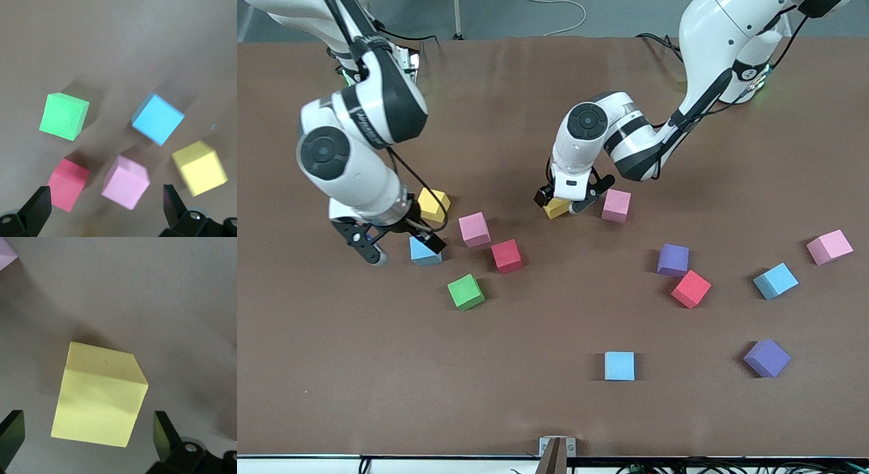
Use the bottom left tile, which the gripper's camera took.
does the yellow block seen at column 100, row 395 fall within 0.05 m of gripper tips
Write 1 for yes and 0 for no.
1
